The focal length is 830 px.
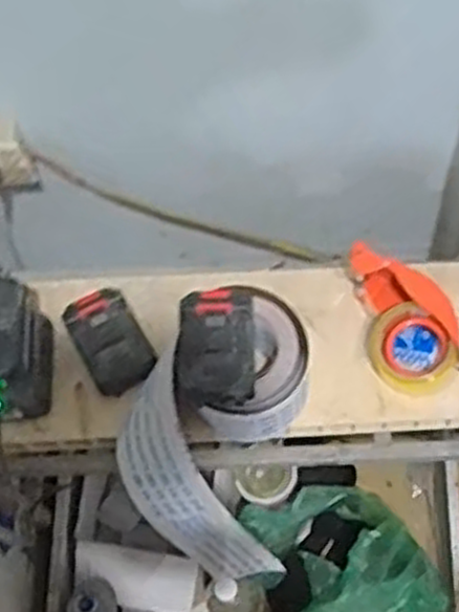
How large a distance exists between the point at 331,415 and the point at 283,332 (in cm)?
13.4

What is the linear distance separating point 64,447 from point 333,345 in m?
0.331

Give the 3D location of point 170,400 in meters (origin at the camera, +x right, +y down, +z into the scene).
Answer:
(-0.062, 0.101, 0.888)

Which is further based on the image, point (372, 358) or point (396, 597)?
point (396, 597)

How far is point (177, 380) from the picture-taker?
2.846ft

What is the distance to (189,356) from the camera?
842 mm

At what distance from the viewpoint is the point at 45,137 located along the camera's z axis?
106.0cm

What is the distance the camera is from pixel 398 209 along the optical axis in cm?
117.9

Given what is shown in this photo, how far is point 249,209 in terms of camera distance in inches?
46.38

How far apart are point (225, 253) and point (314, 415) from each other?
15.19 inches

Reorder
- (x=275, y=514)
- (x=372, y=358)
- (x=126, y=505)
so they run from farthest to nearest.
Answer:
(x=126, y=505), (x=275, y=514), (x=372, y=358)

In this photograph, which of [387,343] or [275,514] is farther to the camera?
[275,514]

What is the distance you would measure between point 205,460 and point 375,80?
0.475m

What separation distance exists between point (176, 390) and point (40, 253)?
0.433 m

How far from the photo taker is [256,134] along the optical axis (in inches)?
41.38

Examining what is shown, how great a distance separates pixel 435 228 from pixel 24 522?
0.726 m

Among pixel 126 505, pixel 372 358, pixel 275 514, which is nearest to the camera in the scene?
pixel 372 358

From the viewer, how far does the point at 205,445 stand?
970 mm

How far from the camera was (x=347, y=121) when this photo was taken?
1.028 metres

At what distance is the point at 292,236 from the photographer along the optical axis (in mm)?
1220

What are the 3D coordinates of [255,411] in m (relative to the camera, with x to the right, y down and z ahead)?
(0.026, 0.108, 0.852)

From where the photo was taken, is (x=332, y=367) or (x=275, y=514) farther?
(x=275, y=514)

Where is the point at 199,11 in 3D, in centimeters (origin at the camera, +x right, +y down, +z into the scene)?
(-2.6, -29.3, 89.9)
